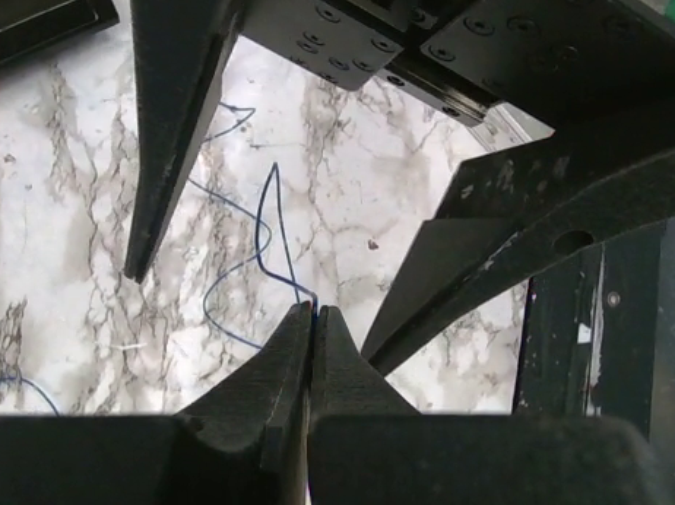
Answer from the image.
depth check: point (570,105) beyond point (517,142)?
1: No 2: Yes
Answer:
1
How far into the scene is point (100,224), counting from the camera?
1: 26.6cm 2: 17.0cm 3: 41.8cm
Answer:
3
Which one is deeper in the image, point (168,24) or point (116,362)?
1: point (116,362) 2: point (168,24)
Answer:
1
